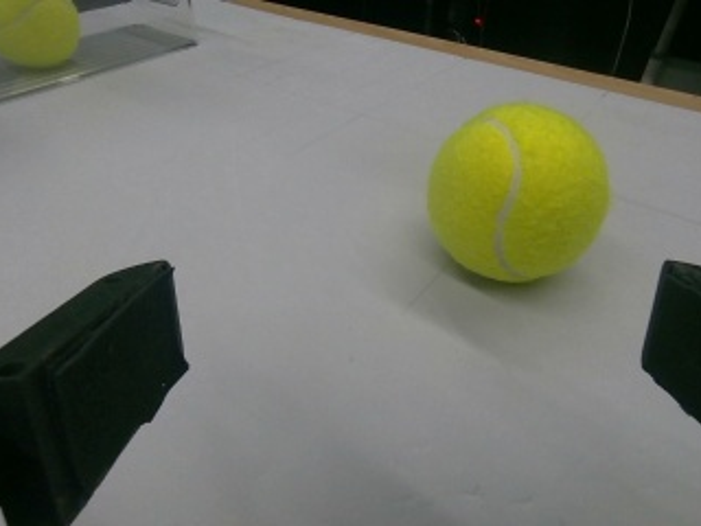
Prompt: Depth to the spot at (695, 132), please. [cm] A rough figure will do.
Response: It's roughly 29 cm from the lens.

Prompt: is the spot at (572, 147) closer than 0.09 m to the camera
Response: No

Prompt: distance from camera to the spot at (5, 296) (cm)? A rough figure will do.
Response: About 19 cm.

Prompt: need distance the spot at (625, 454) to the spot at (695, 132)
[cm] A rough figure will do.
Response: I'd say 25 cm.

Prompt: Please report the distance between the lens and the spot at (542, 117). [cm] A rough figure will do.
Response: 16 cm, roughly.

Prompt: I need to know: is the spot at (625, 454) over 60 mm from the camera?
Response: Yes

